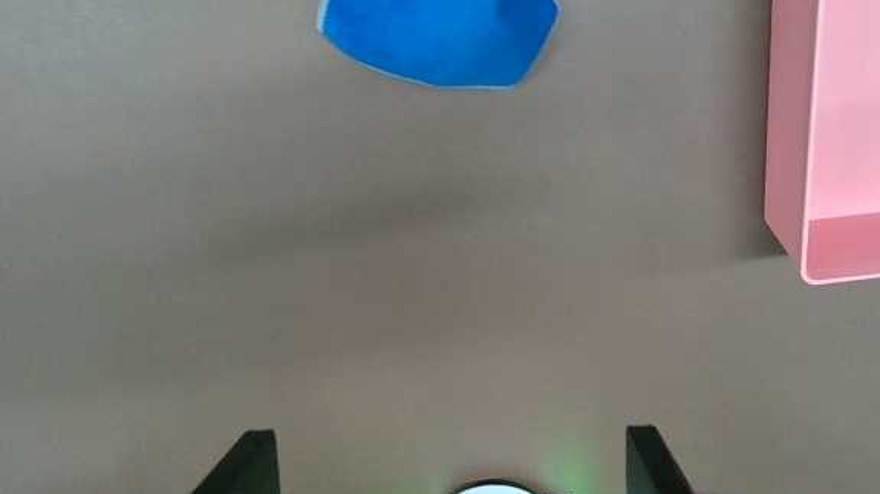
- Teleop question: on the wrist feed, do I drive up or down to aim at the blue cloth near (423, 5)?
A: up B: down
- A: up
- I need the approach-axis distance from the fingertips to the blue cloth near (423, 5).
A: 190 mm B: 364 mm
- B: 364 mm
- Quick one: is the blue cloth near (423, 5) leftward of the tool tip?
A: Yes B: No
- A: Yes
